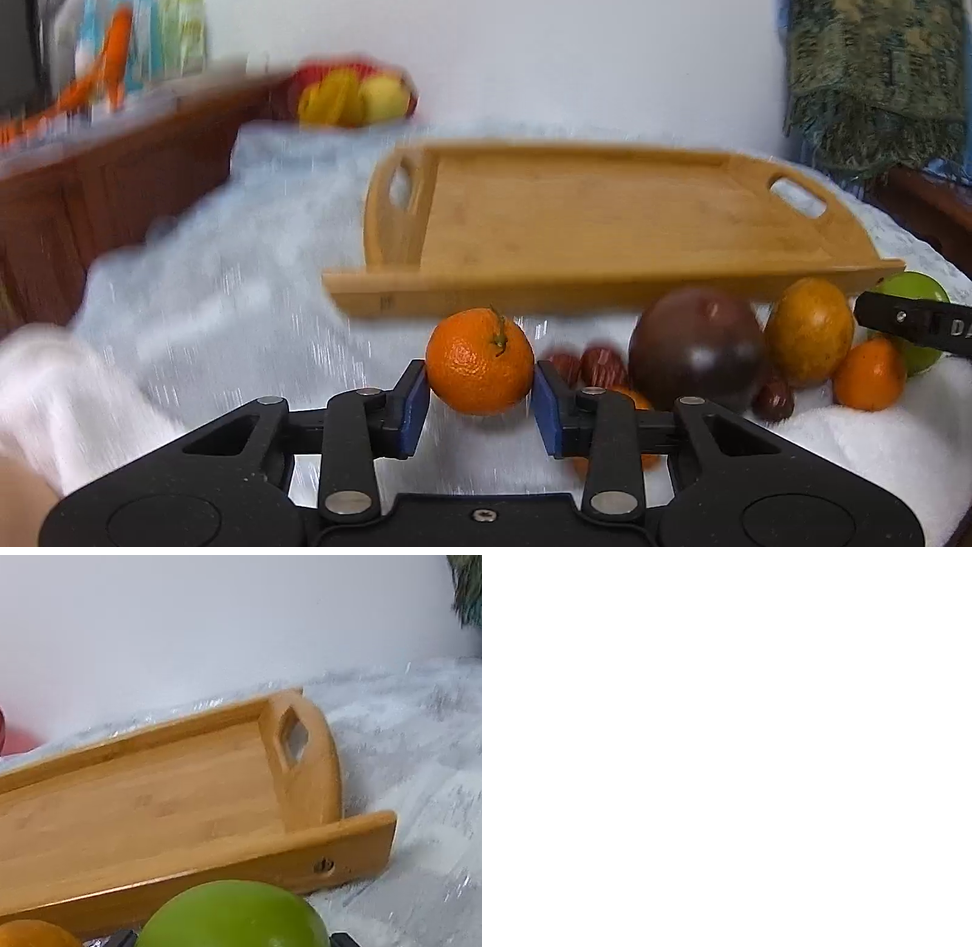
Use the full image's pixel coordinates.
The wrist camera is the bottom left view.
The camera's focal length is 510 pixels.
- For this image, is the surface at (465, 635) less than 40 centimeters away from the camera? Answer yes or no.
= no
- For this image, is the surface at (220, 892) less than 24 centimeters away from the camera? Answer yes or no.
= yes
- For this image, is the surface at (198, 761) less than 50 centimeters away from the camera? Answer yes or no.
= yes
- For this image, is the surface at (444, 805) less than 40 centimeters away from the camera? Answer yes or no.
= yes
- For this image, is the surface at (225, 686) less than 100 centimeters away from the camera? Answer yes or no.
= yes
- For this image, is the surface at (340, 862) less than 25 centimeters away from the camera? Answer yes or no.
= yes
